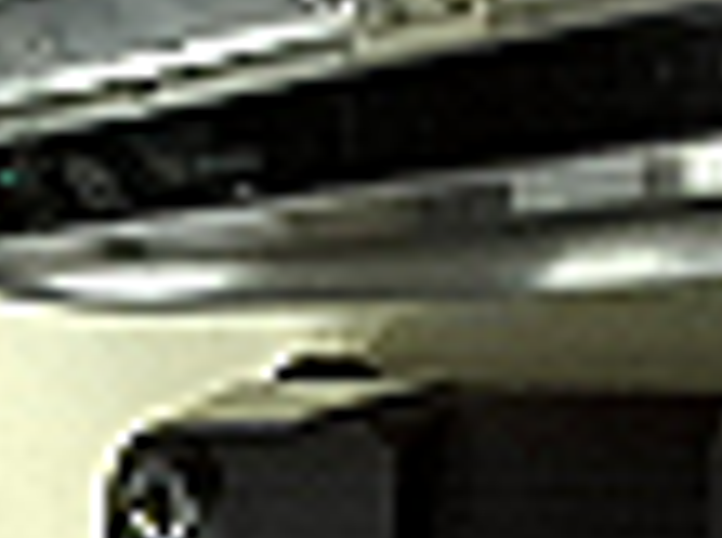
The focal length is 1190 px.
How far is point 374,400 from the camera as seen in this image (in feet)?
2.589

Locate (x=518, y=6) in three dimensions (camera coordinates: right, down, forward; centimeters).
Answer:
(3.4, -5.5, 25.3)

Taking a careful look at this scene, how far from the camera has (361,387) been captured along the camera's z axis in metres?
0.827

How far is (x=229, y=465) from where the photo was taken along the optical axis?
781 mm

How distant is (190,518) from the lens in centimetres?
78.2

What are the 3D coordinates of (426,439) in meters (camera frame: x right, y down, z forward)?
(0.041, 0.105, 0.731)

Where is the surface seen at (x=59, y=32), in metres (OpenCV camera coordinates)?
(-0.074, -0.059, 0.326)

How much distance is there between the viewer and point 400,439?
721 millimetres

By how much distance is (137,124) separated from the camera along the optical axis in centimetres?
33.1

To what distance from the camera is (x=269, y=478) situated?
764mm

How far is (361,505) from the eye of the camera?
2.370ft

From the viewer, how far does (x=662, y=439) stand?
26.10 inches
